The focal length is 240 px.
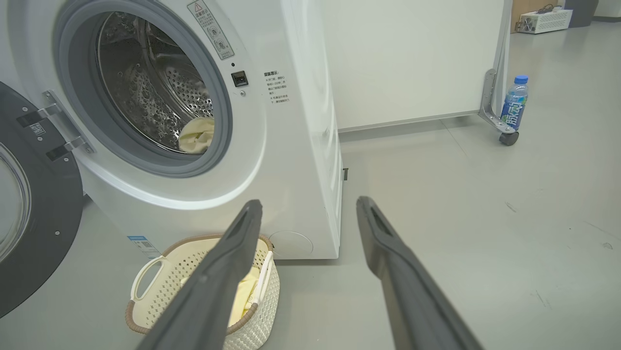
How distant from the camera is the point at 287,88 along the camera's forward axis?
359 mm

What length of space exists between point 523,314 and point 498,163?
1.821 feet

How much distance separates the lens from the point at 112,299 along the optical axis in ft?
2.279

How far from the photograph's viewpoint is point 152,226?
62.7 centimetres

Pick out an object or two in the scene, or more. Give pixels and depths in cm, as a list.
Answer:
- white panel (412, 63): 90.6 cm
- basket (160, 277): 56.7 cm

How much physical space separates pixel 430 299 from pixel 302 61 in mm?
369

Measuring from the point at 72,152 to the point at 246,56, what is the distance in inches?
18.25

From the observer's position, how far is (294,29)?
328 mm

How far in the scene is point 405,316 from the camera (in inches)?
2.61

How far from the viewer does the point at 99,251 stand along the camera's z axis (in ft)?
2.891

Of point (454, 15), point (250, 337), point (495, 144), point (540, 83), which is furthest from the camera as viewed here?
point (540, 83)

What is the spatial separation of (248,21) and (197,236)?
489 mm

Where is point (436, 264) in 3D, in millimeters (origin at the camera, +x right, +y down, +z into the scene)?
(303, 171, 580)

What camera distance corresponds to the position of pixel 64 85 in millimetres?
428

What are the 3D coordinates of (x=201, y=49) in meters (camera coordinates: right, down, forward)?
(-0.166, -0.217, 0.357)

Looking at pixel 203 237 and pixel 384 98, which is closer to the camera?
pixel 203 237

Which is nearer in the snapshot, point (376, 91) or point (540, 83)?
point (376, 91)

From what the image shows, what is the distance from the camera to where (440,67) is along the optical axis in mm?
903
